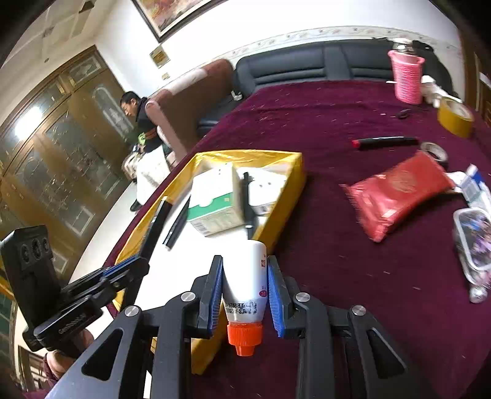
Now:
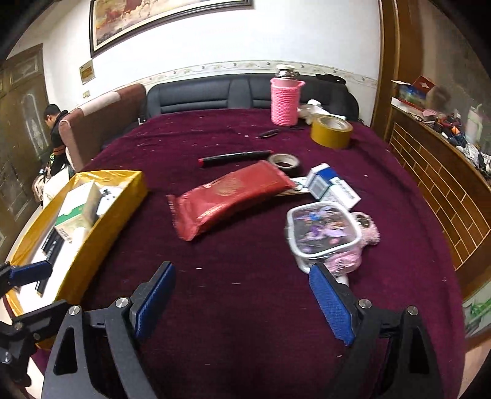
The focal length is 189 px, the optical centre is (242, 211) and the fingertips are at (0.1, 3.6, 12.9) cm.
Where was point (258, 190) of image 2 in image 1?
[431, 189]
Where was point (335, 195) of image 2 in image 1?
[483, 202]
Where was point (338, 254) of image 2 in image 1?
out of view
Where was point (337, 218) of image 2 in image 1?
[489, 230]
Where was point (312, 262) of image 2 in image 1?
[477, 275]
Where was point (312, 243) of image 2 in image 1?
[479, 255]
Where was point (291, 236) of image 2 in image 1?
[465, 246]
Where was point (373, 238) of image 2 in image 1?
out of view
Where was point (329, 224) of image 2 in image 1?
[486, 236]
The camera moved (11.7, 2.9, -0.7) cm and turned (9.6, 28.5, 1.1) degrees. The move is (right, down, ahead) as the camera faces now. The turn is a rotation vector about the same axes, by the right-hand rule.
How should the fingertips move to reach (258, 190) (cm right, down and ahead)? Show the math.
Same point in image 1: (431, 189)
Lens distortion: too large to triangulate
Depth by eye: about 24.4 cm
Right of the camera = (x - centre x) * depth / focal length = (258 - 242) * 24.4 / 189 = 2.1 cm
Down from the camera = (y - centre y) * depth / focal length = (190 - 211) * 24.4 / 189 = -2.7 cm
Offset = (right, down, depth) - fingertips = (2.1, -2.7, 24.4) - (0.1, 3.6, 12.9) = (2.0, -6.3, 11.5) cm
Is that point where the fingertips would close? no
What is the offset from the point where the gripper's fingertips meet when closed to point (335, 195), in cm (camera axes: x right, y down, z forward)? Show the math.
Same point in image 1: (483, 202)
Lens distortion: too large to triangulate
Depth by eye: about 22.4 cm
Right of the camera: about 12.0 cm
Down from the camera: about -2.1 cm
Offset = (right, down, depth) - fingertips = (12.0, -2.1, 22.4) - (0.1, 3.6, 12.9) = (11.9, -5.7, 9.5) cm
Is that point where the fingertips would close? no
